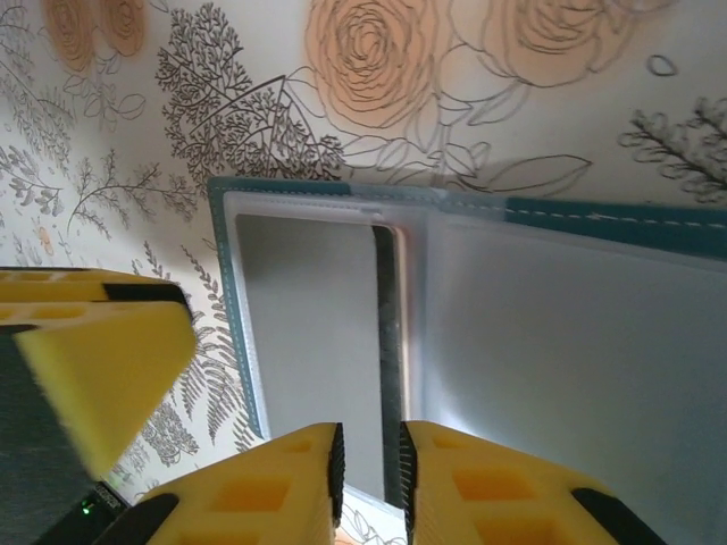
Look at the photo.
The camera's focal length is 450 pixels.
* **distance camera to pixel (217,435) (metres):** 0.21
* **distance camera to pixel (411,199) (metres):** 0.11
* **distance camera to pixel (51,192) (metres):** 0.24
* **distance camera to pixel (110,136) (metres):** 0.18
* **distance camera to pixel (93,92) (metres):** 0.18
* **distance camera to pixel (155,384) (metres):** 0.11
